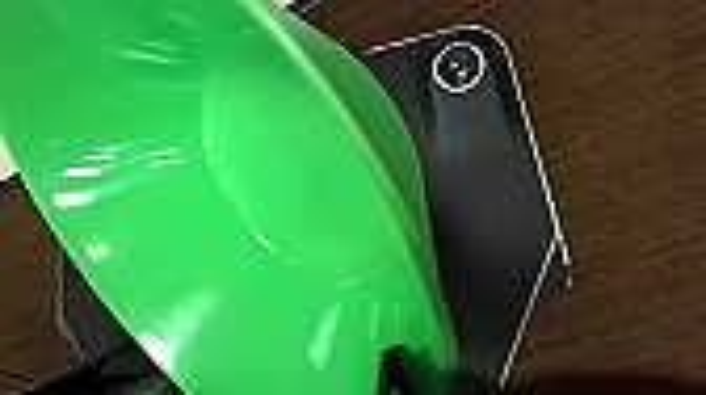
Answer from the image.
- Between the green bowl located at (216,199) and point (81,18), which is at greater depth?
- The green bowl located at (216,199) is deeper.
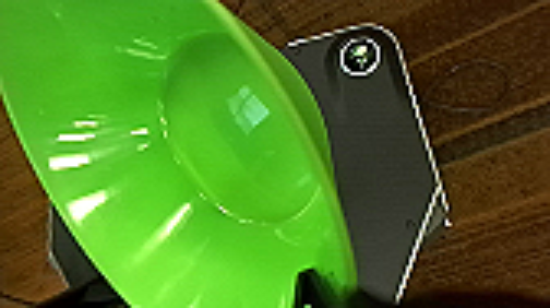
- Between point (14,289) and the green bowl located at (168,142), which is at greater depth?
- Point (14,289) is deeper.
